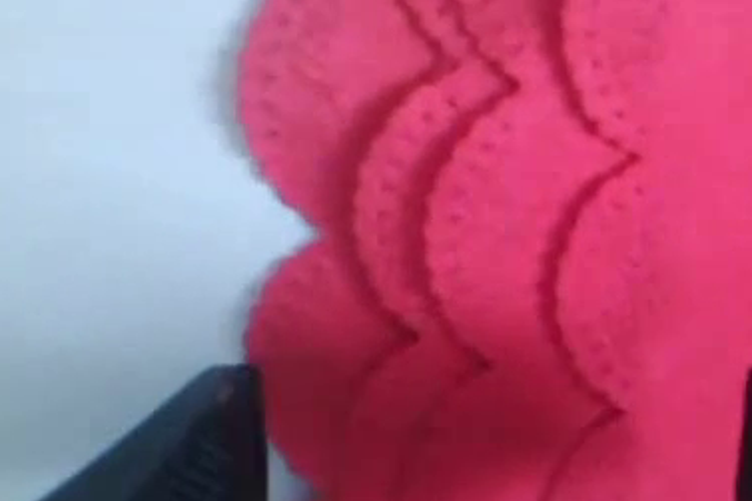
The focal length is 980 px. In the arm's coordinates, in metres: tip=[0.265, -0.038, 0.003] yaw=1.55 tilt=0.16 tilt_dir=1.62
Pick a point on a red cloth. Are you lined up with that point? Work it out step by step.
Red cloth: pixel (689, 60)
Going straight down, the gripper lands at: (502, 394)
Offset right in the picture ≈ 0.024 m
Offset up in the picture ≈ 0.043 m
Picture right, in the arm's axes = (cos(yaw), sin(yaw)) = (cos(1.55), sin(1.55)) = (0.021, 1.000)
Picture up, in the arm's axes = (-sin(yaw), cos(yaw)) = (-1.000, 0.021)
Move = offset right * picture right + offset up * picture up = 0.024 * (0.021, 1.000) + 0.043 * (-1.000, 0.021) = (-0.042, 0.025) m
Target = tip + move = (0.265, -0.038) + (-0.042, 0.025) = (0.223, -0.013) m
Distance to move = sqrt((-0.042)^2 + 0.025^2) = 0.049 m
Lined up (within 0.02 m)? 0.049 >= 0.02, so no
